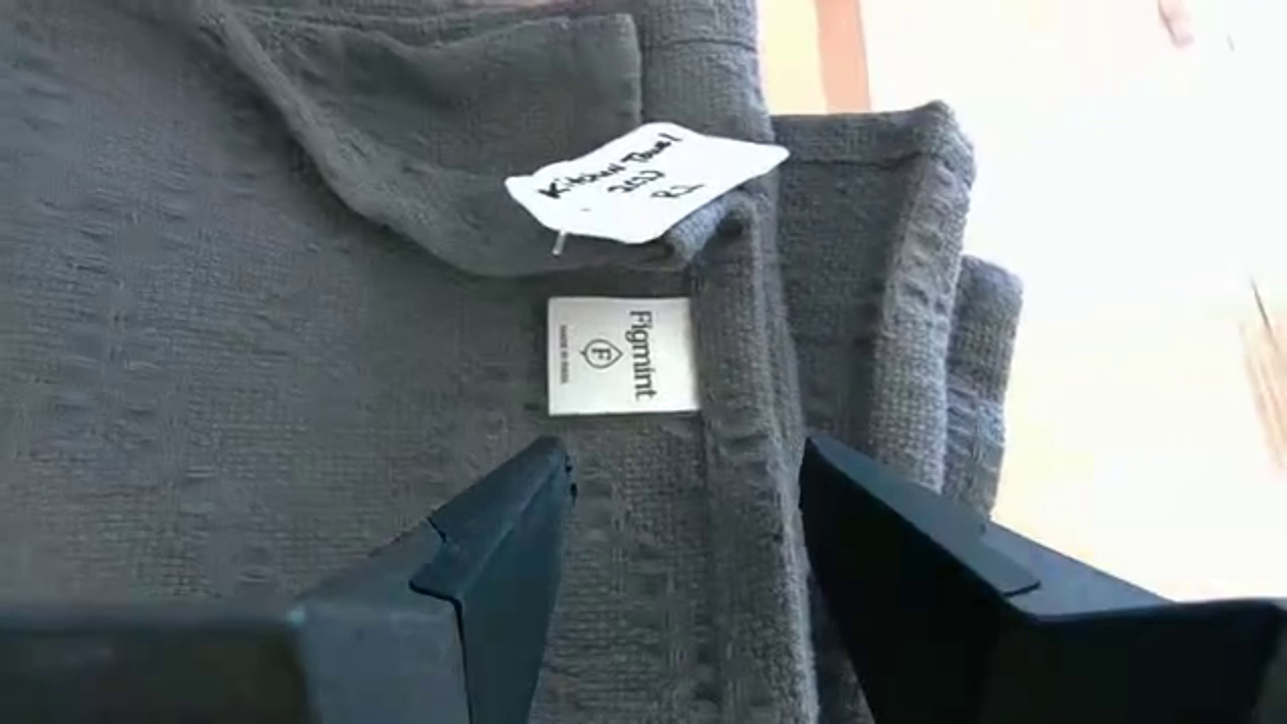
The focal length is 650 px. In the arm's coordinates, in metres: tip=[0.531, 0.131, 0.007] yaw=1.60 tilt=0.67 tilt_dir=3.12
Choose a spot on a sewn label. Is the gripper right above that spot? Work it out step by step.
Sewn label: pixel (626, 356)
Where the gripper would land: (684, 497)
Gap right in the image ≈ -0.013 m
Gap up in the image ≈ 0.032 m
Image right, in the arm's axes = (cos(yaw), sin(yaw)) = (cos(1.60), sin(1.60)) = (-0.029, 1.000)
Image up, in the arm's axes = (-sin(yaw), cos(yaw)) = (-1.000, -0.029)
Move = gap right × image right + gap up × image up = -0.013 × (-0.029, 1.000) + 0.032 × (-1.000, -0.029) = (-0.032, -0.014) m
Target = tip + move = (0.531, 0.131) + (-0.032, -0.014) = (0.499, 0.117) m
Length of the move = √((-0.032)² + (-0.014)²) = 0.035 m
Lined up (within 0.02 m)? 0.035 ≥ 0.02, so no
